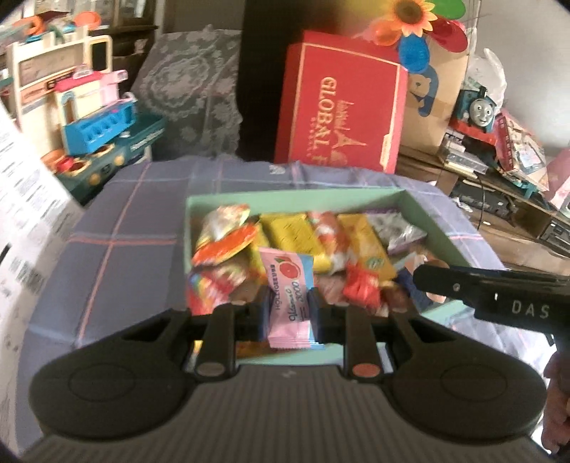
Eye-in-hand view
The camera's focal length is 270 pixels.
Compute the depth of the point at (395, 102) in camera coordinates. (Unit: inches) Roughly 24.8 in from the viewpoint.
Quick sanity check: the point at (92, 268) more than 18 in out from the camera? No.
quick q: the point at (260, 134) farther from cam than the point at (345, 154)? Yes.
depth from camera for the point at (278, 211)
(Unit: inches) It's 16.0 in away.
Please report the distance between the lens and the point at (223, 246). (Unit: inches) It's 12.2 in away.
